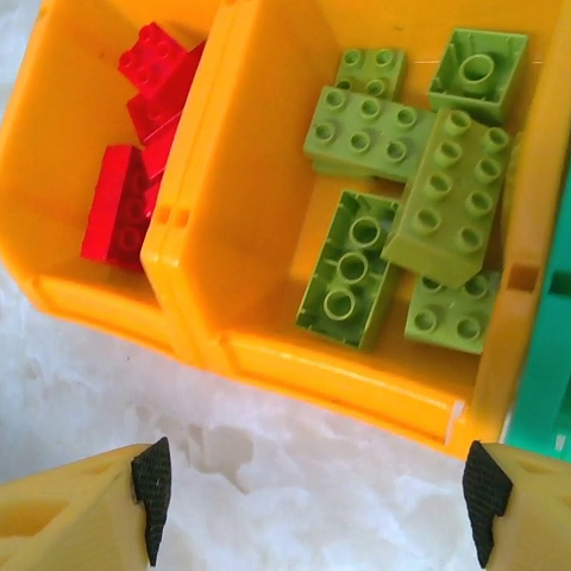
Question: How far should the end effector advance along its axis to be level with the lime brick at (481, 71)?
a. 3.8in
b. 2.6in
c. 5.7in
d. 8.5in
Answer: c

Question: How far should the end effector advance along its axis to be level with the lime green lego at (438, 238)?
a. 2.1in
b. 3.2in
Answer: b

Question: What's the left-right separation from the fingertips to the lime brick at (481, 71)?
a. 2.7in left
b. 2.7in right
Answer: b

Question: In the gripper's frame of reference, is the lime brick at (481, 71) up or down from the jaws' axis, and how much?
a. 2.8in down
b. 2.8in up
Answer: b

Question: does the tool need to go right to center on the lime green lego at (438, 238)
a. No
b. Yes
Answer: b

